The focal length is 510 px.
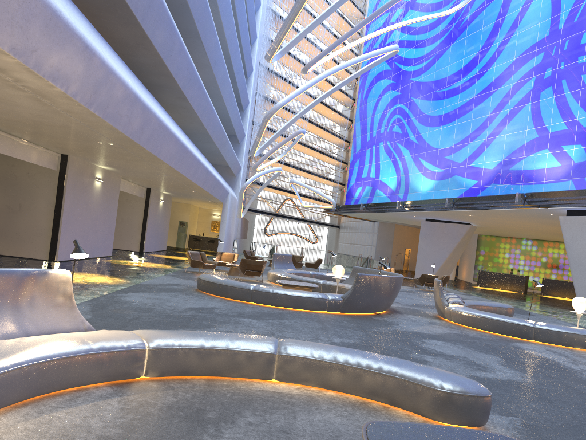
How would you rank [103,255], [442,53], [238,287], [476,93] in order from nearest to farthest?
1. [238,287]
2. [103,255]
3. [476,93]
4. [442,53]

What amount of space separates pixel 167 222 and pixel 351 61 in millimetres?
14816

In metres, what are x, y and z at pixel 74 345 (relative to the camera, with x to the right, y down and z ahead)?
(-1.94, 0.96, 4.50)

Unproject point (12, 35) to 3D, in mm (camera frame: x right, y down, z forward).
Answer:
(-3435, -2475, 6219)

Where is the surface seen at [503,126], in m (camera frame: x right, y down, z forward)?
(10.63, -5.56, 25.56)

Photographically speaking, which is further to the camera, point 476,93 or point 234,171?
point 234,171

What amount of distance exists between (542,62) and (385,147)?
47.0ft

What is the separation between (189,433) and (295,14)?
1593 centimetres

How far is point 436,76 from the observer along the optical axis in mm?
31785

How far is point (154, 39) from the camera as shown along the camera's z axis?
12498mm

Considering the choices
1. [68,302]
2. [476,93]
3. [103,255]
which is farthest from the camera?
[476,93]

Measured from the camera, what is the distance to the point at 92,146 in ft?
45.0

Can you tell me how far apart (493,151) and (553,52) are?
17.2 feet

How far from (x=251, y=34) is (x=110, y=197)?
22160mm

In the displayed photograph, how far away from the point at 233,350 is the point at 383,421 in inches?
87.5

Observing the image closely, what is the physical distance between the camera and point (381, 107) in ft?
126

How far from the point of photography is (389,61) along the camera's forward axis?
37.9 metres

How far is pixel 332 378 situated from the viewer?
5295 mm

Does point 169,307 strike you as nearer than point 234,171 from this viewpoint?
Yes

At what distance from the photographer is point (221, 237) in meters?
32.5

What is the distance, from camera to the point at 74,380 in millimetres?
4417

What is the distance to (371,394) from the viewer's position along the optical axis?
5.13 meters
